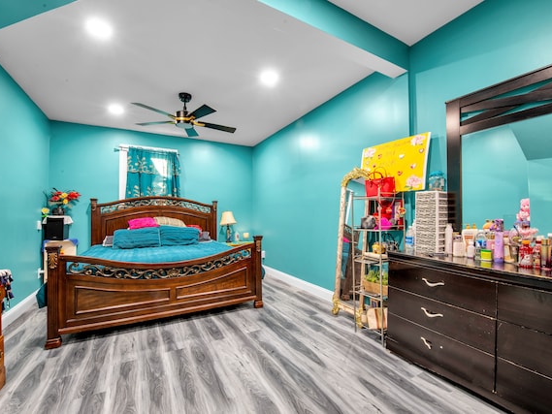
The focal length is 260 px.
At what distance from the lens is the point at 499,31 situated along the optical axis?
1866mm

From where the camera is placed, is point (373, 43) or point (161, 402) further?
point (373, 43)

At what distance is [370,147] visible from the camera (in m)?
2.86

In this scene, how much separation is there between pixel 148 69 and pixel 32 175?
90.5 inches

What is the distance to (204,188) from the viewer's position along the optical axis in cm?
534

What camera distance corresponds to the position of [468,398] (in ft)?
5.14

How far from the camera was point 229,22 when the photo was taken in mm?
2096

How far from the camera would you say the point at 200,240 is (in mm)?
4608

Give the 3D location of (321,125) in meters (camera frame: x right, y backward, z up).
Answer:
(0.65, -3.68, 1.16)

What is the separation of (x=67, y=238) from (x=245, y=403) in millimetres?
4147

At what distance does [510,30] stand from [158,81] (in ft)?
10.8

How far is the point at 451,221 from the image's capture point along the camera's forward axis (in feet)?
6.95

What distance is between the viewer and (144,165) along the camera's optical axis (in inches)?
187

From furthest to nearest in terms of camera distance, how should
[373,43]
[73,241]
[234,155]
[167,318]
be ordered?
[234,155]
[73,241]
[167,318]
[373,43]

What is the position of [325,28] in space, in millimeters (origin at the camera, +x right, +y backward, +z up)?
(389, -2019, 1396)

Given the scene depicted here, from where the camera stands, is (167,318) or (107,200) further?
(107,200)

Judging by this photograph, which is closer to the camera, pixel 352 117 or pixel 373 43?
pixel 373 43

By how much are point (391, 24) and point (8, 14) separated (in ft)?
9.24

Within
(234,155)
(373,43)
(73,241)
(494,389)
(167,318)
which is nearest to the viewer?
(494,389)

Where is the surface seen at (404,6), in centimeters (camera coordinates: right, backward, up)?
(101, -201, 158)

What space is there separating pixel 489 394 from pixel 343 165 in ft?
8.02

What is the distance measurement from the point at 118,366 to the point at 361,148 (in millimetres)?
3081

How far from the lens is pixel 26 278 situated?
3.29 meters
